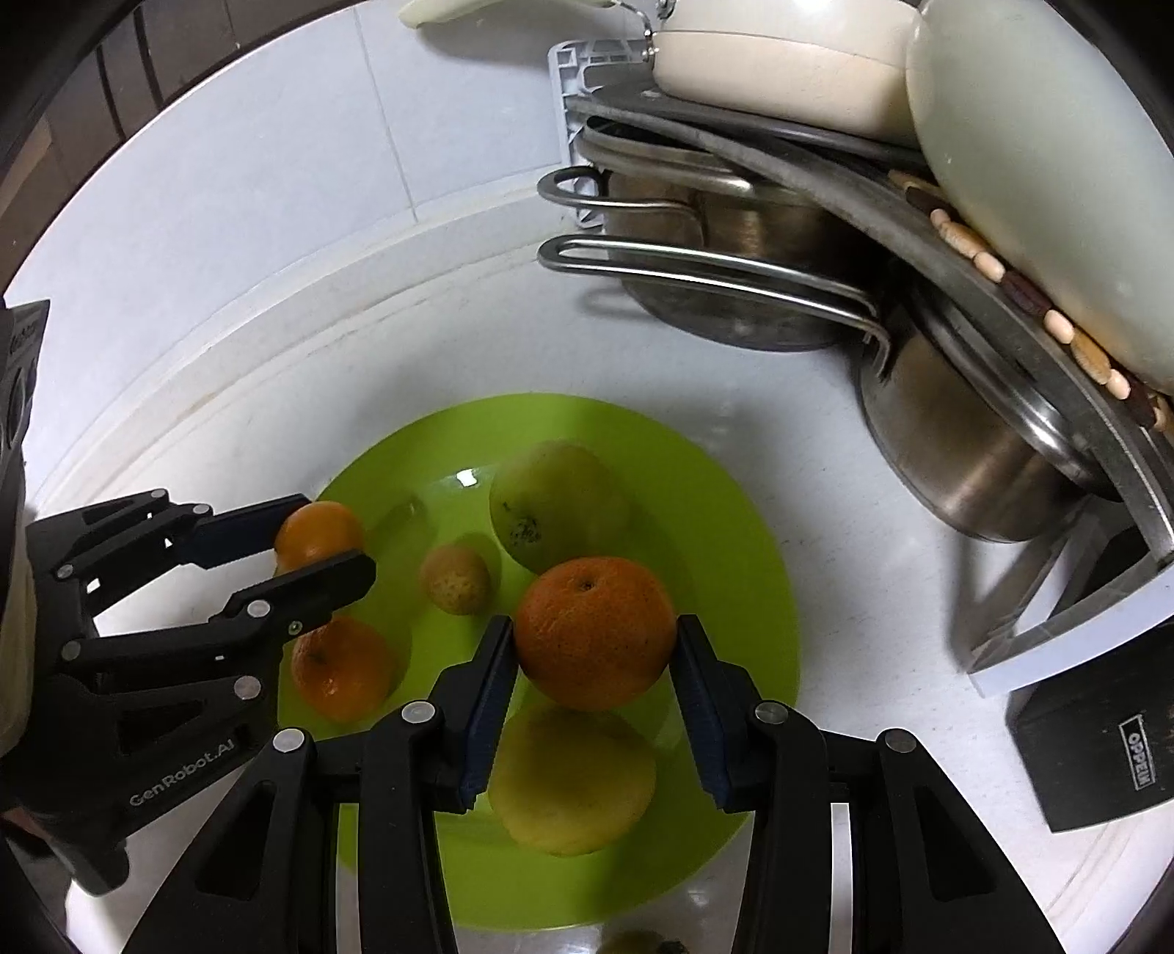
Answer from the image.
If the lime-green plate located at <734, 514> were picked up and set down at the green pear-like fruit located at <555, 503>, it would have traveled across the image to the left.
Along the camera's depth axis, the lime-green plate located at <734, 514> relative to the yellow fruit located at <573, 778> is farther.
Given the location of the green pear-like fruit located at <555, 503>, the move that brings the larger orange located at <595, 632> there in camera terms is 1 centimetre left, 3 centimetres up and 4 centimetres forward.
